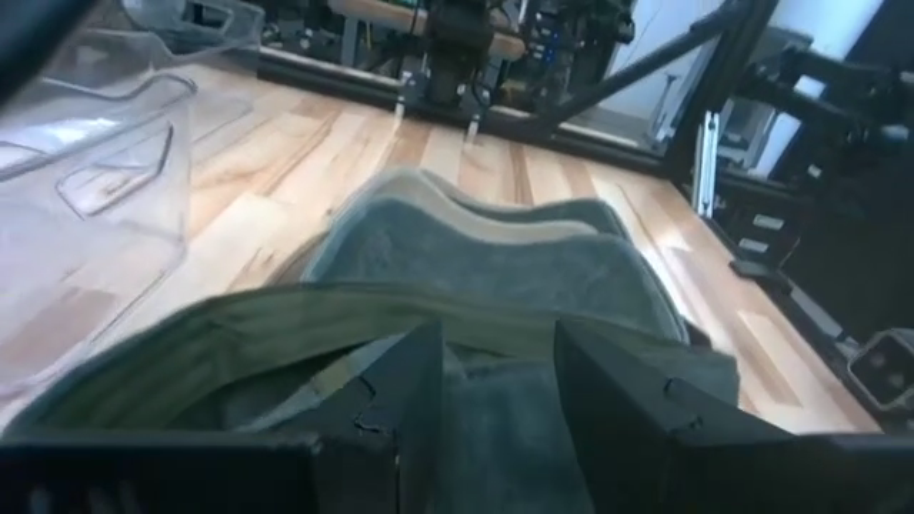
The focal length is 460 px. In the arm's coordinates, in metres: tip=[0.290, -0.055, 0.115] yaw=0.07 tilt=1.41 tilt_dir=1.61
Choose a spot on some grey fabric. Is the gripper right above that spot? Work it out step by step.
Grey fabric: pixel (586, 276)
Going straight down, the gripper lands: below the image
Offset right in the image ≈ 0.072 m
Offset up in the image ≈ 0.137 m
Image right, in the arm's axes = (cos(yaw), sin(yaw)) = (cos(0.07), sin(0.07)) = (0.998, 0.070)
Image up, in the arm's axes = (-sin(yaw), cos(yaw)) = (-0.070, 0.998)
Move = offset right · image right + offset up · image up = 0.072 · (0.998, 0.070) + 0.137 · (-0.070, 0.998) = (0.062, 0.142) m
New position = tip + move = (0.290, -0.055) + (0.062, 0.142) = (0.352, 0.087) m
Distance to move = √(0.062² + 0.142²) = 0.155 m
Lined up (within 0.02 m)? 0.155 ≥ 0.02, so no
